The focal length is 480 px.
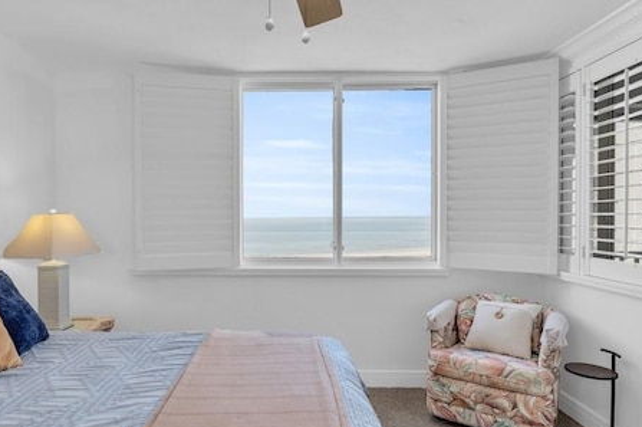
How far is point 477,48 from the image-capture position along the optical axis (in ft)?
10.8

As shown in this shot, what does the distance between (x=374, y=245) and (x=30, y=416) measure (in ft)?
9.47

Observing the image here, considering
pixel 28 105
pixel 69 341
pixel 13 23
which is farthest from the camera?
pixel 28 105

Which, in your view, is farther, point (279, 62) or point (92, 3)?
point (279, 62)

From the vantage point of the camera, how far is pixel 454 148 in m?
3.75

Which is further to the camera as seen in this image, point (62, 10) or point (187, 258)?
point (187, 258)

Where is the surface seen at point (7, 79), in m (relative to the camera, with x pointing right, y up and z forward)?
(-2.08, 0.89, 3.02)

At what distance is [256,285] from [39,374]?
2063mm

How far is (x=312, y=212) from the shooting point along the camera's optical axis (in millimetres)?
3903

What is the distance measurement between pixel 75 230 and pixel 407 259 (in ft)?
8.20

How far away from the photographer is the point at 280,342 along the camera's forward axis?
2.21 m

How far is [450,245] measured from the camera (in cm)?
377

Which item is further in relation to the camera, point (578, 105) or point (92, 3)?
point (578, 105)

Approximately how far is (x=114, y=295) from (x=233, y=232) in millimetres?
1071

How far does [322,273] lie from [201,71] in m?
1.85

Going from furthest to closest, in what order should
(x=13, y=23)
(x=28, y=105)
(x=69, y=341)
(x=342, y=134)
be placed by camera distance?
(x=342, y=134) > (x=28, y=105) > (x=13, y=23) > (x=69, y=341)

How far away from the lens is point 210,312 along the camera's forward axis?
370cm

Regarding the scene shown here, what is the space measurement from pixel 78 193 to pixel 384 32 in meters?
2.57

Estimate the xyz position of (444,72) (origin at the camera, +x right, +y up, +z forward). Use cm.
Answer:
(95, 109, 381)

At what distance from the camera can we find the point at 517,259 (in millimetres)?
3539

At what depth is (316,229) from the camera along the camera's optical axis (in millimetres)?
3912

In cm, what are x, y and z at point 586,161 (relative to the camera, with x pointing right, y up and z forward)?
(169, 33, 321)

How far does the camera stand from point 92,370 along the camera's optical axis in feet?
5.96
